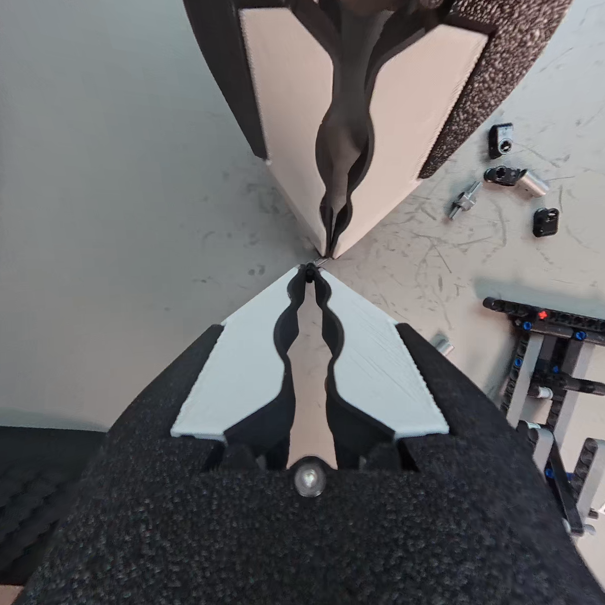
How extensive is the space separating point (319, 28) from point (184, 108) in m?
0.102

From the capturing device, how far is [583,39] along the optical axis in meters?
0.129

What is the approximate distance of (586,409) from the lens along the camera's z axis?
0.184 m

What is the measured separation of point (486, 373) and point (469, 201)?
110 millimetres

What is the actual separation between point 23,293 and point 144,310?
73 millimetres

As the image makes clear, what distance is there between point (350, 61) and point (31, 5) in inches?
6.08

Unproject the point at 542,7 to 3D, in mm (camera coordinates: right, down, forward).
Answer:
(54, -66, 60)

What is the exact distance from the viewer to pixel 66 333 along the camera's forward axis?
7.27 inches

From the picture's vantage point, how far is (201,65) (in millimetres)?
141

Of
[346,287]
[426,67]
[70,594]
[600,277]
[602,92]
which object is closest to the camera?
[70,594]

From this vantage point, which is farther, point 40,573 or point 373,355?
point 373,355

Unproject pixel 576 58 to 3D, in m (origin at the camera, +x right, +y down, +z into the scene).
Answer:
(0.135, -0.121, 0.132)

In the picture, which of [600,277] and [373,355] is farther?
[600,277]

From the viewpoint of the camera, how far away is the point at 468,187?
15.1 cm

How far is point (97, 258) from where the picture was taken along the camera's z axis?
17.1 cm

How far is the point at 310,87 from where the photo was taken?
0.082 meters

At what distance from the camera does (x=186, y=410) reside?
0.069 m

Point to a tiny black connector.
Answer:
(310, 273)
